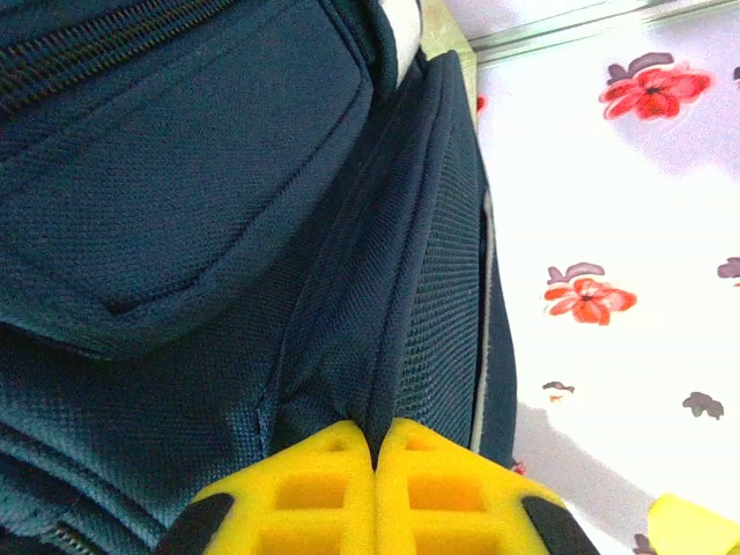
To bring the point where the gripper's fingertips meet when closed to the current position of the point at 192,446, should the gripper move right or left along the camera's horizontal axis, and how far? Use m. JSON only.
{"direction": "left", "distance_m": 0.036}

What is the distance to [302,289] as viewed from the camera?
112 millimetres

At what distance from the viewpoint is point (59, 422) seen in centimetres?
6.9

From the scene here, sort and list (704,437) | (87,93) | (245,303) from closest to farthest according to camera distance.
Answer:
1. (87,93)
2. (245,303)
3. (704,437)

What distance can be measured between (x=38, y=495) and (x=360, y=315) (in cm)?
6.1

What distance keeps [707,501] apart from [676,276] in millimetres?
268

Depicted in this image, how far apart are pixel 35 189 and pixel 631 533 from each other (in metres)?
0.721

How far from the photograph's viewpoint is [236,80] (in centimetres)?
9.3

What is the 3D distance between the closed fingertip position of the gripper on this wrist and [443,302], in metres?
0.033

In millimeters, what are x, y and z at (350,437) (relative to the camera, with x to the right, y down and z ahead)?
(-3, 29, 82)

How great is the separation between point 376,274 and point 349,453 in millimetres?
36

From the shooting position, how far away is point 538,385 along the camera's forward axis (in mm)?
631

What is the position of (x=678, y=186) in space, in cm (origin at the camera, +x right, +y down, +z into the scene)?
(38.0, -11.1, 55.4)

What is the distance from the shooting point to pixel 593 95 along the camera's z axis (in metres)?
0.600

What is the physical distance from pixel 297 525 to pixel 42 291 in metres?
0.047

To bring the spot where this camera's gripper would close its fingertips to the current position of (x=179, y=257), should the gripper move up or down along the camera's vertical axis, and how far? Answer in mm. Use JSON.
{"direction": "up", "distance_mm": 33}

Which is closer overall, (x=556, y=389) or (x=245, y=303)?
(x=245, y=303)

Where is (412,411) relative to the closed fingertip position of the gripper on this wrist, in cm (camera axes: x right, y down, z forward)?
(0.8, -0.1, 0.1)

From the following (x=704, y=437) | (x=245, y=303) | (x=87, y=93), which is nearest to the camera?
(x=87, y=93)

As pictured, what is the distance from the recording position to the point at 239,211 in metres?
0.093

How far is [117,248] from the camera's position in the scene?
0.074 meters

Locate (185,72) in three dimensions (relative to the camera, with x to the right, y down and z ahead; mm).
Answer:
(-34, -38, 84)

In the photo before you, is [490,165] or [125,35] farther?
[490,165]

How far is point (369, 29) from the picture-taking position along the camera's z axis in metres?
0.134

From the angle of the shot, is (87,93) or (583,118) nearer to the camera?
(87,93)

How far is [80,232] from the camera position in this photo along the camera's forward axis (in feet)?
0.229

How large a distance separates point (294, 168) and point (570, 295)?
1.922ft
